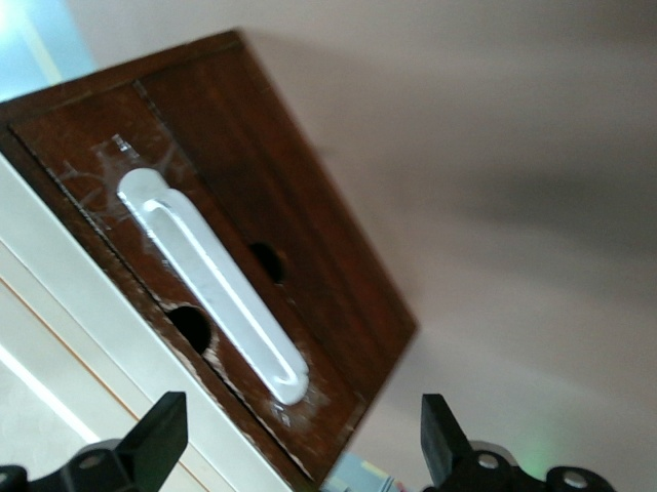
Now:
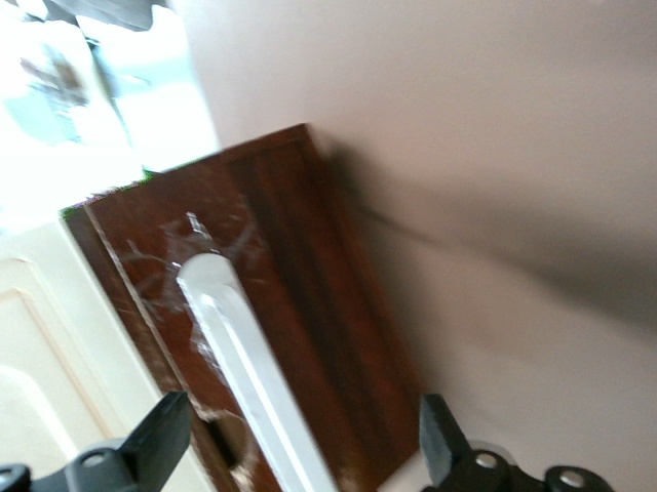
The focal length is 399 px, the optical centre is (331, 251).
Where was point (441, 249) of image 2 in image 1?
[410, 120]
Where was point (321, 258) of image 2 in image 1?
[282, 170]
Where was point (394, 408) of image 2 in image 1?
[377, 313]
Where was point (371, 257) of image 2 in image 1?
[328, 164]
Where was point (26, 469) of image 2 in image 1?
on the gripper
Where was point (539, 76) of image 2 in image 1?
out of view
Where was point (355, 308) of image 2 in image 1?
[323, 218]
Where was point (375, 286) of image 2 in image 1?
[336, 196]
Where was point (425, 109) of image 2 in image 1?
out of view
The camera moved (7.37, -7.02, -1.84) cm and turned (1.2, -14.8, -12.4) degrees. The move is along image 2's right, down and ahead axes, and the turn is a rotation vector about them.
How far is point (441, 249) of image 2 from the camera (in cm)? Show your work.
Match in image 1: (410, 120)
Lens distortion: small
Without the rotation = (410, 120) rotated by (-1.2, 14.8, 12.4) degrees = (553, 150)
Parallax in x = 553 - 441 = 112 px
Pixels from centre = 553 - 331 = 222 px
Depth = (focal length · move right - pixels from centre · move ahead) / parallax = (399 · 7.37 - 222 · (-1.84)) / 112 = (2940.63 - (-408.48)) / 112 = 3349.11 / 112 = 29.9 cm
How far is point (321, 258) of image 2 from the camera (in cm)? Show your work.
Match in image 1: (282, 170)
Lens distortion: small
Without the rotation = (282, 170) rotated by (-1.2, 14.8, 12.4) degrees = (403, 181)
Parallax in x = 403 - 321 = 82 px
Pixels from centre = 403 - 331 = 72 px
Depth = (focal length · move right - pixels from centre · move ahead) / parallax = (399 · 7.37 - 72 · (-1.84)) / 82 = (2940.63 - (-132.48)) / 82 = 3073.11 / 82 = 37.5 cm
